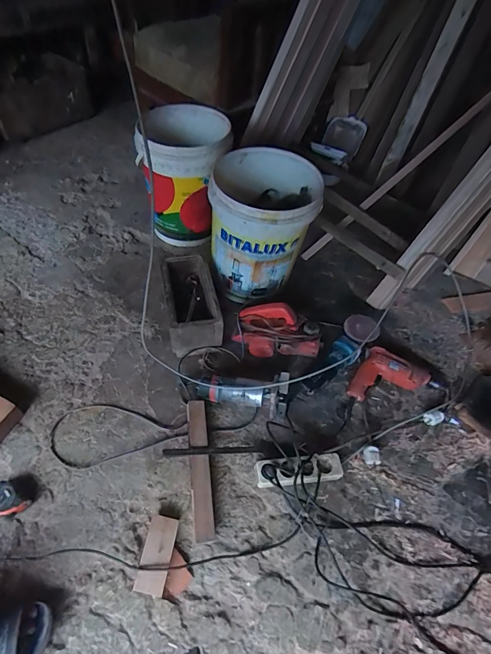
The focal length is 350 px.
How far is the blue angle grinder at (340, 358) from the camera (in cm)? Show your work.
Edges: (372, 318), (307, 393)
Real size ≈ 27.3 cm
Size in the image = √((372 − 307)² + (393 − 318)²) = 99 px
Distance from the camera = focal length × real size / size in the image = 350 × 27.3 / 99 = 96.5 cm
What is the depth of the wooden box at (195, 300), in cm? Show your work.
Edges: (184, 255), (199, 349)
Real size ≈ 28.9 cm
Size in the image = √((199 − 184)² + (349 − 255)²) = 95 px
Distance from the camera = focal length × real size / size in the image = 350 × 28.9 / 95 = 106.5 cm
